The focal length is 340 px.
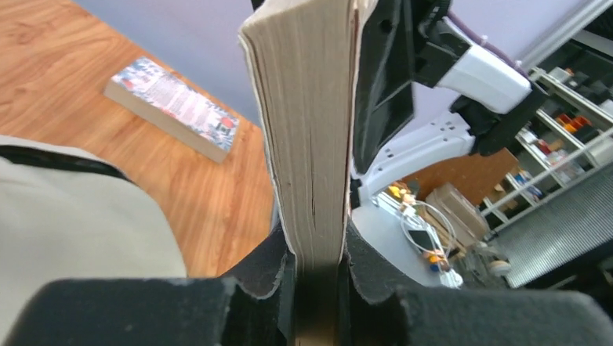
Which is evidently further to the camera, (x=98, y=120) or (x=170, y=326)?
(x=98, y=120)

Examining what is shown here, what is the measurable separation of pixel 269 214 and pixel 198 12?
408 mm

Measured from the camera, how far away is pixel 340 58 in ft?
0.214

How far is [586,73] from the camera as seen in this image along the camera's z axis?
163.46 inches

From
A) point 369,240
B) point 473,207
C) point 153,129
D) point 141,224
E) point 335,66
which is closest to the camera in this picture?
point 335,66

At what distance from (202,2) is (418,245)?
2.409ft

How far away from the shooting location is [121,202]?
0.358 metres

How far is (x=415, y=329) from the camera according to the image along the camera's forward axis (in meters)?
0.033

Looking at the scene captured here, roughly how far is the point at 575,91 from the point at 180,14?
5008mm

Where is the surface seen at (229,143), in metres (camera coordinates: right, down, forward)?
(-0.132, -0.050, 0.586)

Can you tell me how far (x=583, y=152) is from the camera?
379.5cm

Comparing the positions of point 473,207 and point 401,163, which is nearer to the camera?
point 401,163

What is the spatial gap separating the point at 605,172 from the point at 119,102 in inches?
194.01

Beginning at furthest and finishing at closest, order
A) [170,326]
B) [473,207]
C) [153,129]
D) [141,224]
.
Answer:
[473,207] → [153,129] → [141,224] → [170,326]

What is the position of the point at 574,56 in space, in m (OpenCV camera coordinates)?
(3.597, -1.561, 4.349)

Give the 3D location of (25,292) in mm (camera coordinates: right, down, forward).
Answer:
(-211, 90, 260)

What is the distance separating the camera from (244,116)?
2.586 ft

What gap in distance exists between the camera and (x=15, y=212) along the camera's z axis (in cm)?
28.9

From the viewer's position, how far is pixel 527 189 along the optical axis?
4140 mm

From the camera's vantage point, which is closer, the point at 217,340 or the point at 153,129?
the point at 217,340

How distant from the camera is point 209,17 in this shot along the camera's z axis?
0.656m

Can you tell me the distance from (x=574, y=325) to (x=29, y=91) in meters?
0.548

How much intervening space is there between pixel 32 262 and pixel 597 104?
17.365ft
